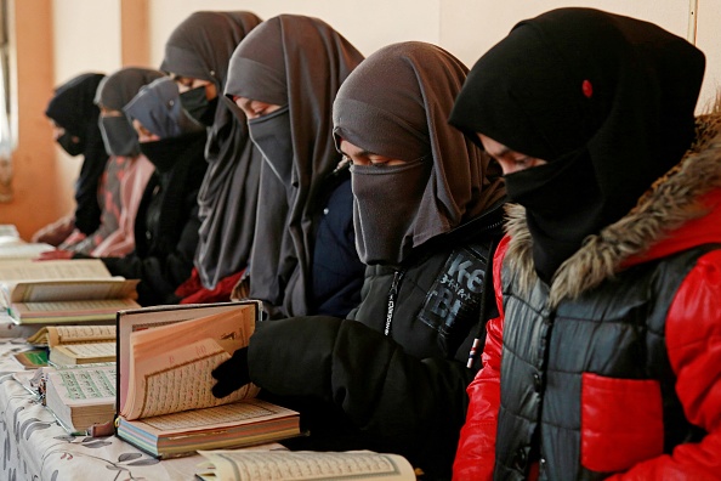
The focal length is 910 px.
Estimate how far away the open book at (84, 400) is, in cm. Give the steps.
Edges: (45, 400), (116, 400)
Physical size ≈ 12.8 cm
Size in pixels = 116 - 45 = 71 px
Depth = focal length × physical size / size in pixels = 910 × 12.8 / 71 = 164.1 cm
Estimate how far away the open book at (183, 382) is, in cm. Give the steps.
Edges: (115, 418), (299, 418)
Physical size ≈ 30.9 cm
Size in pixels = 299 - 115 = 184 px
Depth = focal length × physical size / size in pixels = 910 × 30.9 / 184 = 152.8 cm
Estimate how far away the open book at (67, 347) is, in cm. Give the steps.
Edges: (28, 342), (116, 340)
Physical size ≈ 20.2 cm
Size in pixels = √((116 - 28)² + (342 - 340)²) = 88 px
Depth = focal length × physical size / size in pixels = 910 × 20.2 / 88 = 208.9 cm
